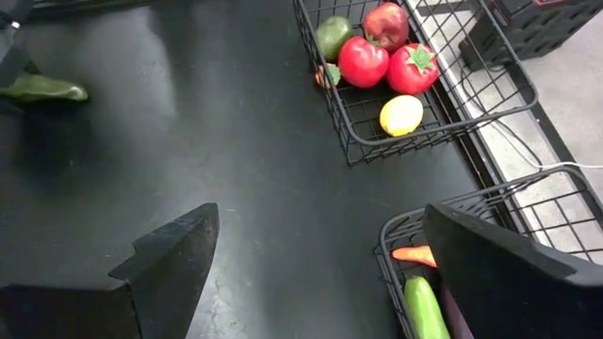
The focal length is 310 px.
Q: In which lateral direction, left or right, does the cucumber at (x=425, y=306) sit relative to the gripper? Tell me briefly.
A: The cucumber at (x=425, y=306) lies to the gripper's right.
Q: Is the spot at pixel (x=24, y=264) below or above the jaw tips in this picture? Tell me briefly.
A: The spot at pixel (x=24, y=264) appears below the jaw tips in the picture.
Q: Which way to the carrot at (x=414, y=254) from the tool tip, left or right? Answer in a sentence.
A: The lateral correction needed for the carrot at (x=414, y=254) is to the right.
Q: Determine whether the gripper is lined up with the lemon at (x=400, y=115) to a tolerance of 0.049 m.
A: No
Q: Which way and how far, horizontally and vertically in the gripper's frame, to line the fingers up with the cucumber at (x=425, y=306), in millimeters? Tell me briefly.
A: You'd move 122 mm right and 196 mm down.
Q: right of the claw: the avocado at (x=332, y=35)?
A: Yes
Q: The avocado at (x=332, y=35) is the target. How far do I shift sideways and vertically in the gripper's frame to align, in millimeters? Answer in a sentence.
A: It's 34 mm right and 79 mm up in the gripper's frame.
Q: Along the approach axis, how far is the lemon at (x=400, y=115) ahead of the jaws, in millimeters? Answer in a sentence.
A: In the gripper's forward direction, the gap from the tips to the lemon at (x=400, y=115) measures 298 mm.
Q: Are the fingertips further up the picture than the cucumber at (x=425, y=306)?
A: Yes.
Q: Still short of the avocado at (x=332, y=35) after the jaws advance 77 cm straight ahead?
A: No
